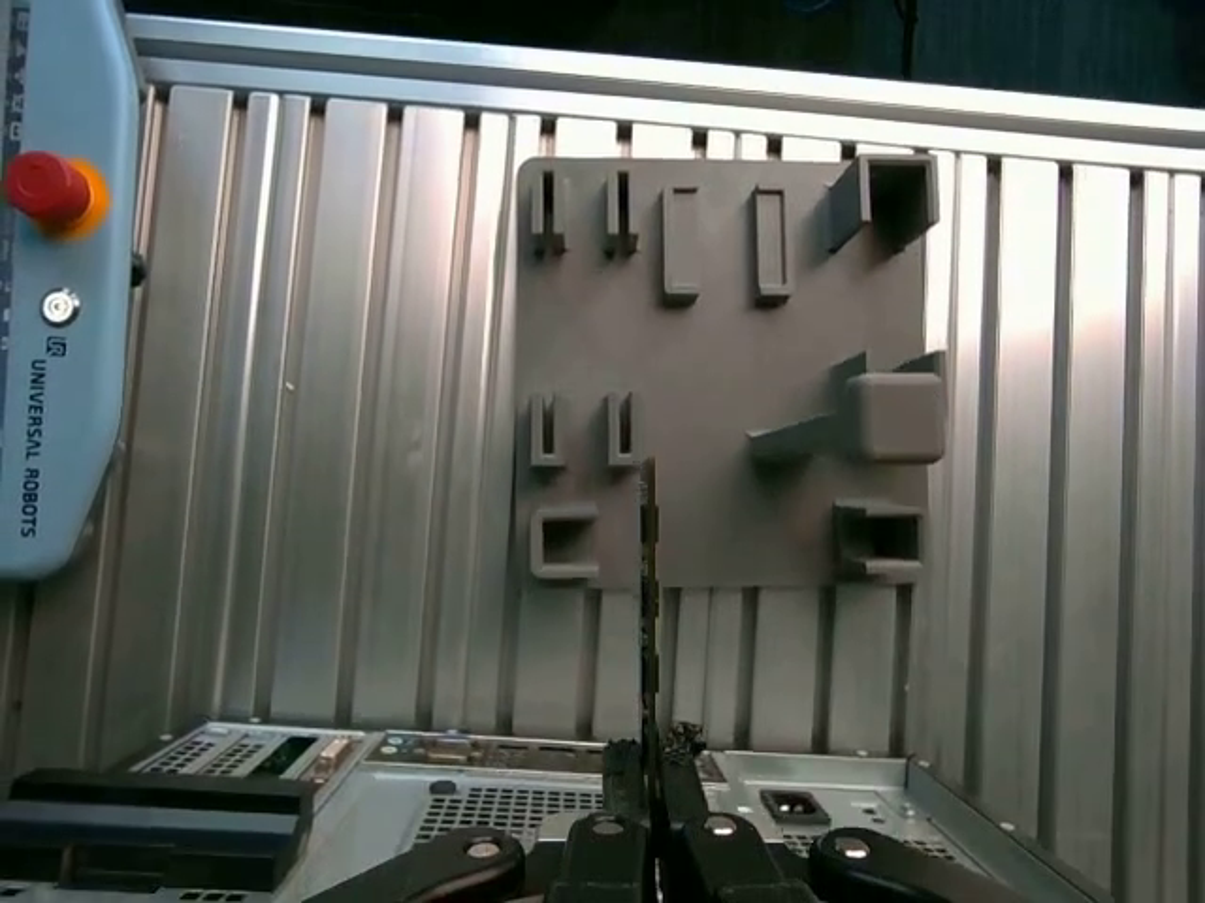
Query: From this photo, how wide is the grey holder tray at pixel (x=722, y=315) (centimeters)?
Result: Around 19.9cm across.
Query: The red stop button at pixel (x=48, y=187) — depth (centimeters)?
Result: Around 31.1cm.
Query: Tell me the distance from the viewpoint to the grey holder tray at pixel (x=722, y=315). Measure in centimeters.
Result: Estimated at 37.4cm.
